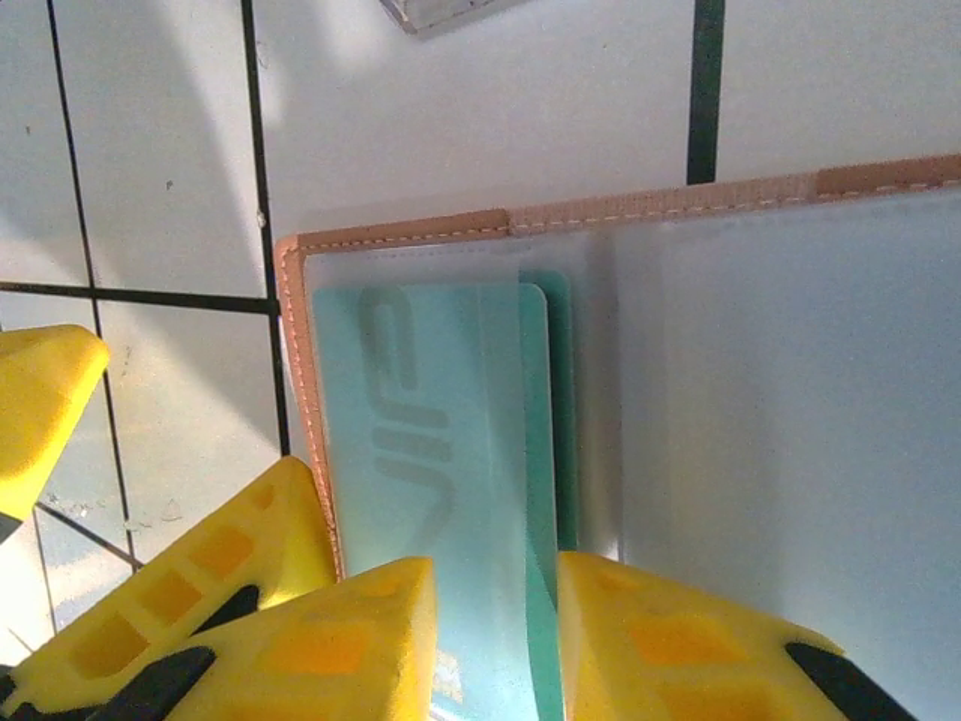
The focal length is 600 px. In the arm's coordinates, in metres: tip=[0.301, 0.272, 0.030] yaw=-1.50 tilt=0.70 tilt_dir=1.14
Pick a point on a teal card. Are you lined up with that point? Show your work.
Teal card: at (452, 481)
Going straight down, the gripper lands at: (516, 569)
Error right in the picture ≈ -0.012 m
Error up in the picture ≈ 0.014 m
Picture right, in the arm's axes = (cos(yaw), sin(yaw)) = (cos(-1.50), sin(-1.50)) = (0.071, -0.997)
Picture up, in the arm's axes = (-sin(yaw), cos(yaw)) = (0.997, 0.071)
Move = error right × picture right + error up × picture up = -0.012 × (0.071, -0.997) + 0.014 × (0.997, 0.071) = (0.013, 0.013) m
Target = tip + move = (0.301, 0.272) + (0.013, 0.013) = (0.314, 0.285) m
Length of the move = √(0.013² + 0.013²) = 0.018 m
Lined up (within 0.02 m)? 0.018 < 0.02, so yes
